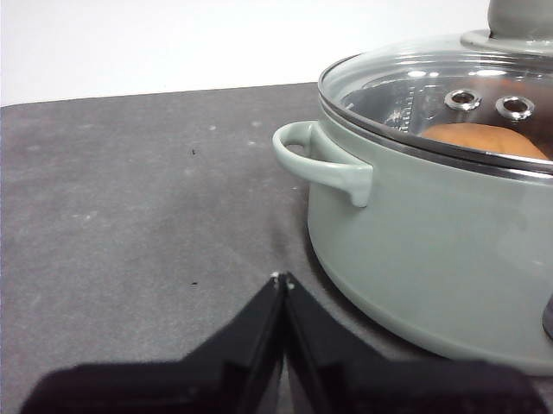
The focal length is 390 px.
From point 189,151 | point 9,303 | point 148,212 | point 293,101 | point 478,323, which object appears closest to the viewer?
point 478,323

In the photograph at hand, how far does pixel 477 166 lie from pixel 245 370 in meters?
0.143

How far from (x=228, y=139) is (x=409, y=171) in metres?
0.386

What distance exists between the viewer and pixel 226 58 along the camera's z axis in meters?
0.719

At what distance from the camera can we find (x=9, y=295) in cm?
29.9

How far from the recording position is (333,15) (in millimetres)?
715

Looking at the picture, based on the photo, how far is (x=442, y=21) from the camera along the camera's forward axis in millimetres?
758

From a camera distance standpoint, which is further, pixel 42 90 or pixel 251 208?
pixel 42 90

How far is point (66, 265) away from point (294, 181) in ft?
0.777

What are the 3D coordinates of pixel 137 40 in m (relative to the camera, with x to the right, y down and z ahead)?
(-0.247, -0.286, 0.671)

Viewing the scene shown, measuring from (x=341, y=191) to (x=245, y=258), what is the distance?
0.136 meters

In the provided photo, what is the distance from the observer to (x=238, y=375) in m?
0.066

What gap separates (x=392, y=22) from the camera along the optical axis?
0.742 meters

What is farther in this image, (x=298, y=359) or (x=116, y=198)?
(x=116, y=198)

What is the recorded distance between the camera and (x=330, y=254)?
266mm

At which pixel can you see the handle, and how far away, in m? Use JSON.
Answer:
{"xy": [324, 160], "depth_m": 0.230}

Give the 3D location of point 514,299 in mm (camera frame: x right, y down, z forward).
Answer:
(112, 45, 191)

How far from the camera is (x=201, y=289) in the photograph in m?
0.304
